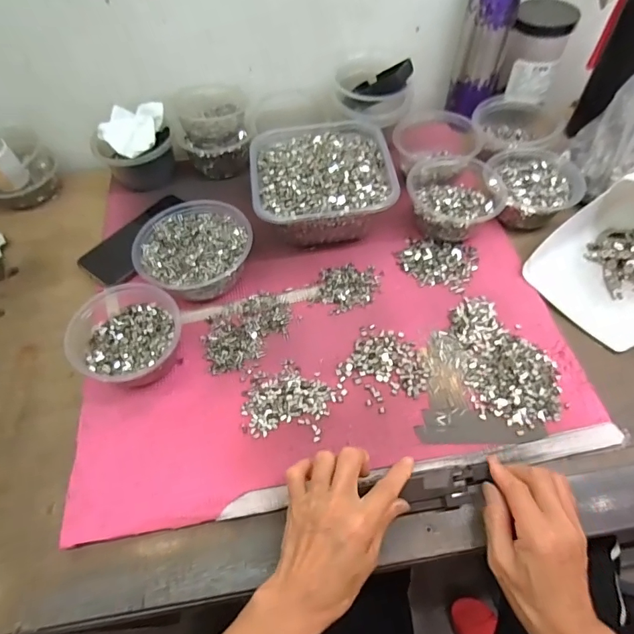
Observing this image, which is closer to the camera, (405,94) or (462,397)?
(462,397)

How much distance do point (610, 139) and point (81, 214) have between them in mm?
741

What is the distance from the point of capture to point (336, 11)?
584 millimetres

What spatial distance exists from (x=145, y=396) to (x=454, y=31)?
2.116 feet

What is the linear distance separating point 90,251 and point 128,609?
413 mm

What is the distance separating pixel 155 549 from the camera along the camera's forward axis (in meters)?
0.394

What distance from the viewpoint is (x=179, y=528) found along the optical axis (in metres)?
0.399

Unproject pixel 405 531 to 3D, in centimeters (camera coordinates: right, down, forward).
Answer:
(7.8, 19.1, 39.0)

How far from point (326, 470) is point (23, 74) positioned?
2.104ft

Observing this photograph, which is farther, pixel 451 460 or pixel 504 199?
pixel 504 199

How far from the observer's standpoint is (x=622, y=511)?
38.7 cm

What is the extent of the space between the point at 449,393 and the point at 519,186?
28.4 cm

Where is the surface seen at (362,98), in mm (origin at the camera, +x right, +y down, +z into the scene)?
(61, -290, 584)

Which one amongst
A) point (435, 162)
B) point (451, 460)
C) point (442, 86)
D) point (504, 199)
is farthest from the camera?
point (442, 86)

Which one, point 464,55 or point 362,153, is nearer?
point 362,153

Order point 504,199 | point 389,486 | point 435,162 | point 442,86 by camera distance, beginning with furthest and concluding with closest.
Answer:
1. point 442,86
2. point 435,162
3. point 504,199
4. point 389,486

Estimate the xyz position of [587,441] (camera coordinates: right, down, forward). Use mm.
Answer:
(253, 117, 411)

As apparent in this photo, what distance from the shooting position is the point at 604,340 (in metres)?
0.481

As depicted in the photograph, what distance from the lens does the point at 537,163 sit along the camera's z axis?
1.866 feet

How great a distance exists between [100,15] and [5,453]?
1.727 feet

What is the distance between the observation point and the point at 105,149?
0.599m

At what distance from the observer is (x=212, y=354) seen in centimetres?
48.3

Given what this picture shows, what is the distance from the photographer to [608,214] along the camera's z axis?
1.802 ft
